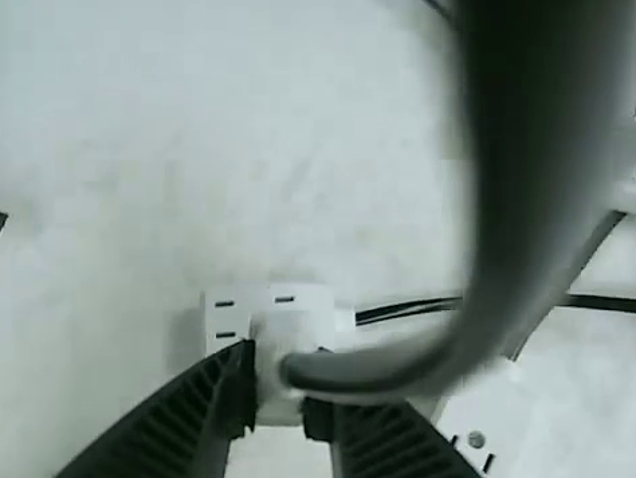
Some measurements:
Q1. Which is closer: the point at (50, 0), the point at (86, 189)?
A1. point at (86, 189)

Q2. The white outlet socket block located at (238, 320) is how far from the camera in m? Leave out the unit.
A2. 0.231

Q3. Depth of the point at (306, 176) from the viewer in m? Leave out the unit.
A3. 0.260

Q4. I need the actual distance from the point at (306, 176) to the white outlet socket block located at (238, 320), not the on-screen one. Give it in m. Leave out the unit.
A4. 0.070

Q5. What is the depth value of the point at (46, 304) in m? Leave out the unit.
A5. 0.237

